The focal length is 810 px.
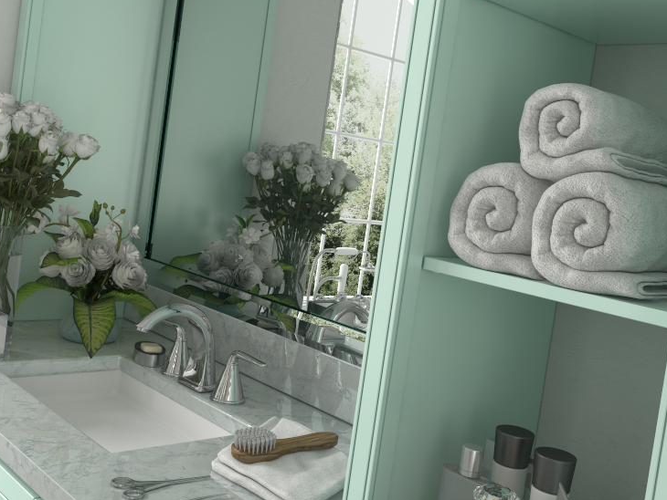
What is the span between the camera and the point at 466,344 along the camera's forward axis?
4.35 ft

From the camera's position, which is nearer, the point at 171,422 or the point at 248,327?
the point at 171,422

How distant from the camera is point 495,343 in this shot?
4.54 feet

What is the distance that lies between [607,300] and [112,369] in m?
1.48

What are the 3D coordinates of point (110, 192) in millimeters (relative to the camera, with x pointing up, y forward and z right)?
(176, 2476, -690)

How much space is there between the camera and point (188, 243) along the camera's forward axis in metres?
2.36

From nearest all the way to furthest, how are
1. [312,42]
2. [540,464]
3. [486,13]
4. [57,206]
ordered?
[540,464], [486,13], [312,42], [57,206]

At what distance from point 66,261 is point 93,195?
0.40 m

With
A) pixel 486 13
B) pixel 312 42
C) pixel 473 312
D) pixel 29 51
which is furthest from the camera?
pixel 29 51

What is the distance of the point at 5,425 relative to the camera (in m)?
1.53

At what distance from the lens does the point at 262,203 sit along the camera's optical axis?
2117 mm

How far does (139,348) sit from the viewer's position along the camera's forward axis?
2122mm

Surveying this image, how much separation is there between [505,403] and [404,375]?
0.29 metres

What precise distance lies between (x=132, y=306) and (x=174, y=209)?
0.36m

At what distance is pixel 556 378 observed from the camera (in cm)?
149

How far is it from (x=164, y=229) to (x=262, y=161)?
0.50m

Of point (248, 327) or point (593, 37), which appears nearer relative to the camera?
point (593, 37)

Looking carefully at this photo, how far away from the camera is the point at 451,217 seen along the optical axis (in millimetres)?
1168

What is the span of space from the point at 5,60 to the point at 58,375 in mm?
909

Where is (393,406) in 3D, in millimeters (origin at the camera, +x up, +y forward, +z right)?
(-232, 1219, 88)

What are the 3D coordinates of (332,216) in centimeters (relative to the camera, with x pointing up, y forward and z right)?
(8, 193, 0)

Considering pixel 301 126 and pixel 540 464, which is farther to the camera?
pixel 301 126

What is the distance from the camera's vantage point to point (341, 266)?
1897 mm
